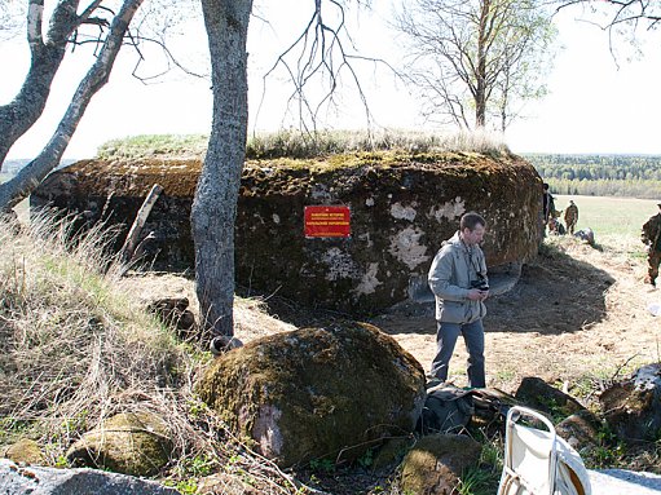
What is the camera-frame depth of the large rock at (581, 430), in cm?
408.6
